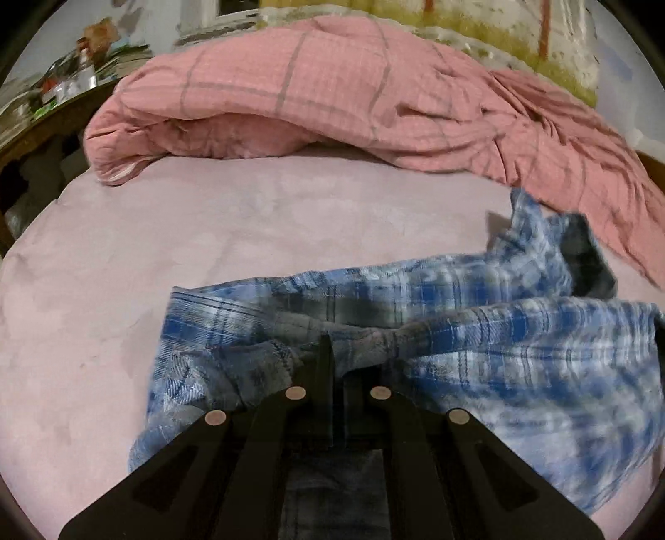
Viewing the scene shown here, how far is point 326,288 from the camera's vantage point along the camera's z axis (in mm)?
159

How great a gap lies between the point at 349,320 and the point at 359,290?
0.071 feet

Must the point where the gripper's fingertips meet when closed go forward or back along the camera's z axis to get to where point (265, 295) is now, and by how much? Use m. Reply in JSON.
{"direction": "forward", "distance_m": 0.022}

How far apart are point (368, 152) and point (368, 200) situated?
0.349 feet

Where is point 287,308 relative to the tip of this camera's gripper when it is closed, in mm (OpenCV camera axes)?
(-25, -16, 19)

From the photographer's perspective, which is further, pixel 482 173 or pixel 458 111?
pixel 482 173

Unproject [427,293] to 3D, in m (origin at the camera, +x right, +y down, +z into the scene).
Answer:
(0.060, 0.010, 0.150)

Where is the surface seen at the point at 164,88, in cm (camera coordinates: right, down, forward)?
(-19.4, -22.2, 18.8)

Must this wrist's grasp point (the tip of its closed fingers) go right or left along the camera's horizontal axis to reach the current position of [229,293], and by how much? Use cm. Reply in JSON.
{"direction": "left", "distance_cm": 6.2}

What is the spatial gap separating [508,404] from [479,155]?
359 millimetres

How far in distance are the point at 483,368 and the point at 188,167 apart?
384 mm

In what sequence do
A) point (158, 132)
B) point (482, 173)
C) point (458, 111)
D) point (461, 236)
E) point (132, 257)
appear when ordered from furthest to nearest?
point (482, 173) > point (458, 111) > point (158, 132) > point (461, 236) > point (132, 257)

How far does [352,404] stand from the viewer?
7.8cm

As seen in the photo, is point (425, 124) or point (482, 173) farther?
point (482, 173)

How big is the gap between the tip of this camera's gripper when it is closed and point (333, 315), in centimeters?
2.0

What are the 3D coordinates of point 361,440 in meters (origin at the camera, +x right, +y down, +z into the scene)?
(0.009, 0.048, 0.064)

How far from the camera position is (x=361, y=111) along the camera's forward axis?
0.825ft

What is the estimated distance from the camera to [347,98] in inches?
9.33

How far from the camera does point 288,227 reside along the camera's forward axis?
0.692 feet

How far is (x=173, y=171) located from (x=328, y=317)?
1.009 feet

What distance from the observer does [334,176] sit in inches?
10.90

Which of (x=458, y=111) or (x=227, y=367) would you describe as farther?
(x=458, y=111)

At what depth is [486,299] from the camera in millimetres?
147

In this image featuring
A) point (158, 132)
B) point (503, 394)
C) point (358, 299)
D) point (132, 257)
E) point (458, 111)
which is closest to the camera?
point (503, 394)

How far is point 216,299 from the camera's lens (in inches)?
5.60

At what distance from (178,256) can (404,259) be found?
0.178 meters

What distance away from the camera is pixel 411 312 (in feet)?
0.466
